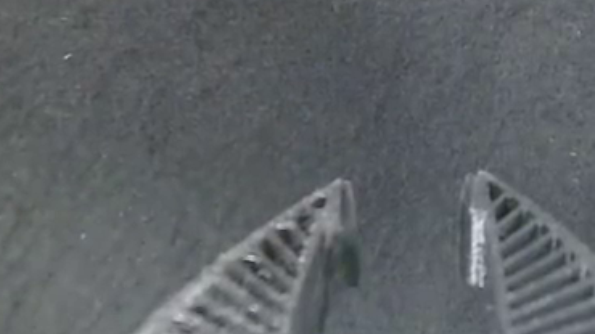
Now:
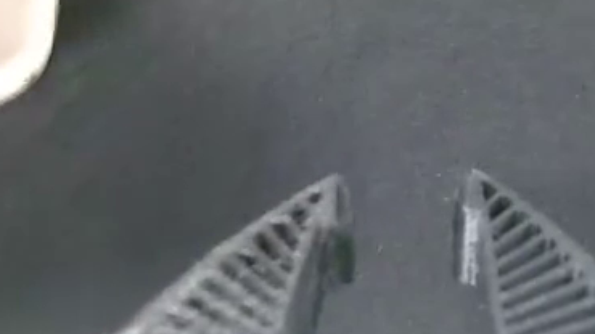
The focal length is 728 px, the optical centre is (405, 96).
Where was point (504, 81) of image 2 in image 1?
out of view
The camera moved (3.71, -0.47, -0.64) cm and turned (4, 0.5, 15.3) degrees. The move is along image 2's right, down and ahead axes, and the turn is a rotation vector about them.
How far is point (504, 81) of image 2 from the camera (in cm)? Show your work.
Match in image 1: out of view, so can't triangulate
Depth: about 21.5 cm
